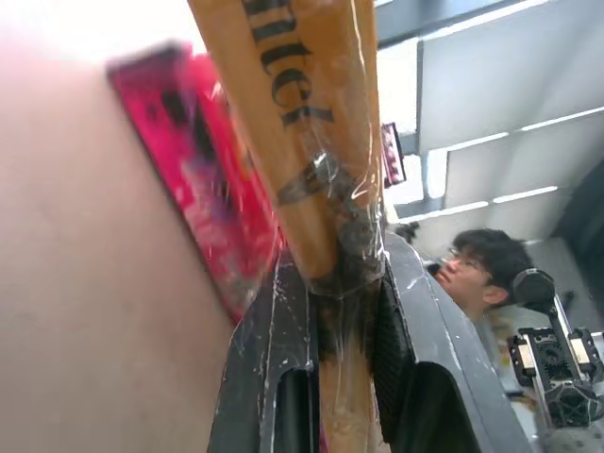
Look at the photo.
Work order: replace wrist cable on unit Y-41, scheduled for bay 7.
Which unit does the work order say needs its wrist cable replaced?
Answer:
The work order says unit Y-41 needs its wrist cable replaced.
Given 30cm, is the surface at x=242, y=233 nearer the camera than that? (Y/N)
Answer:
Y.
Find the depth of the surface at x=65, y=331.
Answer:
~9.8cm.
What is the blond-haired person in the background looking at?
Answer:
The person in the background has dark hair, not blond, and what they are looking at isn't clear.
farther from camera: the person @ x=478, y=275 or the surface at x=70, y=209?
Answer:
The person @ x=478, y=275.
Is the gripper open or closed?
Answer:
Closed around a wrapped item
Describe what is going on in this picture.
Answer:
Dark gripper fingers are around an orange-brown item in clear, shiny plastic, above a pale surface with a blurry pink-red package on it. In the background there is a person with dark hair and glasses, along with some robotic-looking equipment. Bright panels and strips of light are visible behind them.
